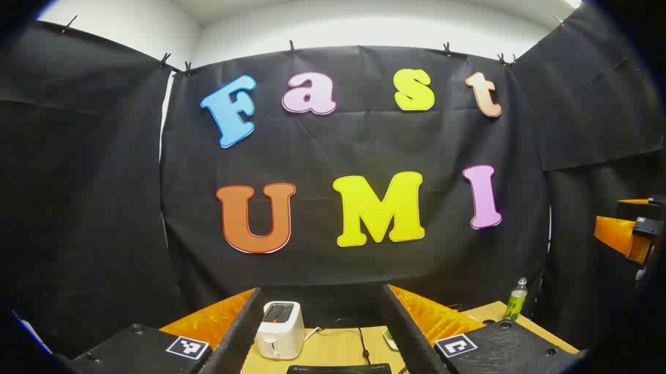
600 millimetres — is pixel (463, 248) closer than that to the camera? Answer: No.
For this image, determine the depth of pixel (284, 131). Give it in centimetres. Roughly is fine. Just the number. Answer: 87
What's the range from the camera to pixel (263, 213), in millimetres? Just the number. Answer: 833
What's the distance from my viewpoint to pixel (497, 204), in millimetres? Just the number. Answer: 818
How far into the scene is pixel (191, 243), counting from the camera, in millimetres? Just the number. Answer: 796
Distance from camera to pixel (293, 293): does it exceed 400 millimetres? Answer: Yes.
